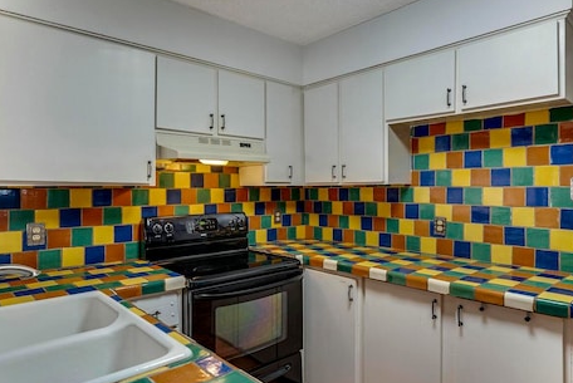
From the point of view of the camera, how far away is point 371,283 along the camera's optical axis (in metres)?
2.05

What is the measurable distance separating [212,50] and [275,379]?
1.87 metres

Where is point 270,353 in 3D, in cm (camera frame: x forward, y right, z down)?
(213, -8, 87)

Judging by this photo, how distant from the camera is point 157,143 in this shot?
207 cm

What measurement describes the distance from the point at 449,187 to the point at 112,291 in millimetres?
1815

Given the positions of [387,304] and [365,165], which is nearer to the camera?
[387,304]

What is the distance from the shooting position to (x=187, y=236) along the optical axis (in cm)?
236

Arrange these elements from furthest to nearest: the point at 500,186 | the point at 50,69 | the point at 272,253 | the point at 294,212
1. the point at 294,212
2. the point at 272,253
3. the point at 500,186
4. the point at 50,69

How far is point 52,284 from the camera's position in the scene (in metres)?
1.67

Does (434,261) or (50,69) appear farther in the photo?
(434,261)

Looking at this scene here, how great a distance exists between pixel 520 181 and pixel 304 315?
4.54 ft

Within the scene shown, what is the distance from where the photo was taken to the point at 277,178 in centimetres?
262

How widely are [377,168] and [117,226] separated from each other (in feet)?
4.94

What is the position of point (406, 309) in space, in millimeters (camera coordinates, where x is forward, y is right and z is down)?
(1899, 575, 566)

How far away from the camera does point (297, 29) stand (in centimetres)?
249

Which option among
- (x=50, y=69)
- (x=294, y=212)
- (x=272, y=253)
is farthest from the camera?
(x=294, y=212)

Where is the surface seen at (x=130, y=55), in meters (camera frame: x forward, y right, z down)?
(1.96, -0.77, -0.67)

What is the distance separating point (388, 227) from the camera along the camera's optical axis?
2.58 meters

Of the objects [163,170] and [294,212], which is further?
[294,212]

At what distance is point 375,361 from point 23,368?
1.57 meters

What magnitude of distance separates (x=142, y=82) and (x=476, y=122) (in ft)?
5.82

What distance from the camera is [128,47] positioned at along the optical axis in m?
1.96

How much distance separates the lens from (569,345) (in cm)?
143
